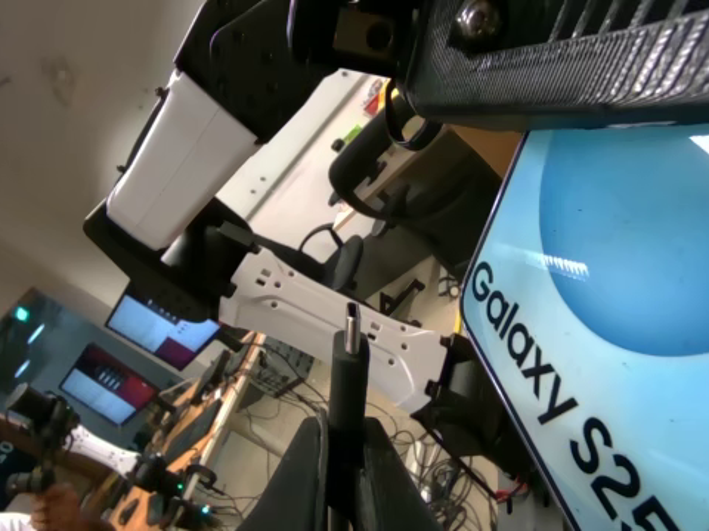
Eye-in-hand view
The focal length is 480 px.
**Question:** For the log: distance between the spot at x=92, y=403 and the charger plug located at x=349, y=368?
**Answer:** about 250.3 centimeters

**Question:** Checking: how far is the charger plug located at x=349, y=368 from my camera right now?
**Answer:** about 9.2 centimeters

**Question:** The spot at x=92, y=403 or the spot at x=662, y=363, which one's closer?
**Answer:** the spot at x=662, y=363

